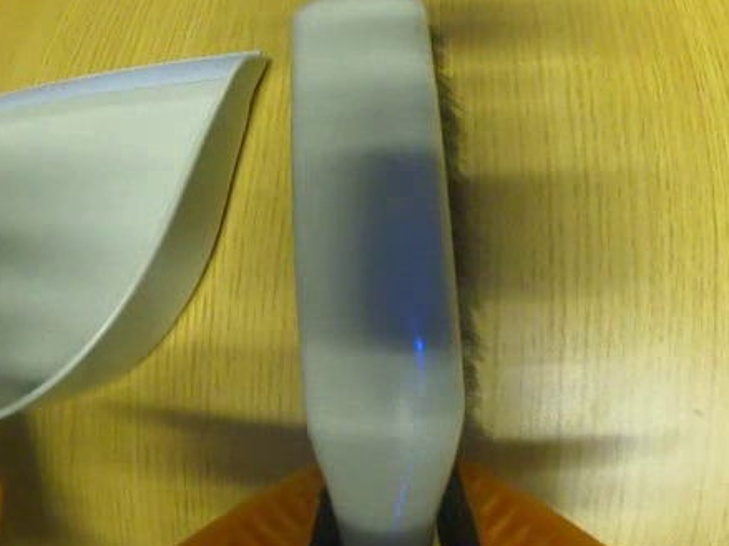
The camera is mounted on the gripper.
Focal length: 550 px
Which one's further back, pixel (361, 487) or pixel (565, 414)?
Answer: pixel (565, 414)
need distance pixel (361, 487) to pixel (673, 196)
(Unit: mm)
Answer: 135
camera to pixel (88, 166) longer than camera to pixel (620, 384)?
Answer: yes
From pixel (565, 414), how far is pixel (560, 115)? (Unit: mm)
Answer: 108
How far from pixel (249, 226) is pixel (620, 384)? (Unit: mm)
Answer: 131
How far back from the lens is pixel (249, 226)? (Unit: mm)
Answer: 172
